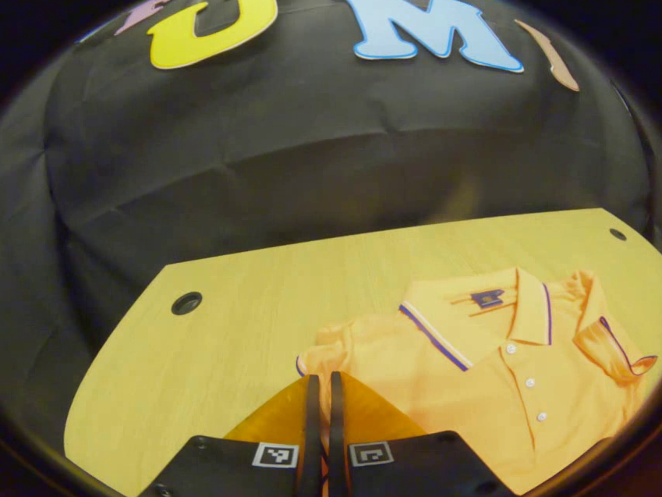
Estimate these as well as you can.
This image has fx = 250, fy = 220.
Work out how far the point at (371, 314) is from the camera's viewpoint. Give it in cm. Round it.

26 centimetres

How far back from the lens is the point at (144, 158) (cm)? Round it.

40 centimetres

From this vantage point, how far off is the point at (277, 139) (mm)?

410 millimetres

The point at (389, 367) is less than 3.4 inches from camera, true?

no

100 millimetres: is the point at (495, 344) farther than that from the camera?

yes

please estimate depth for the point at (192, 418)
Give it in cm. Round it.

16 centimetres

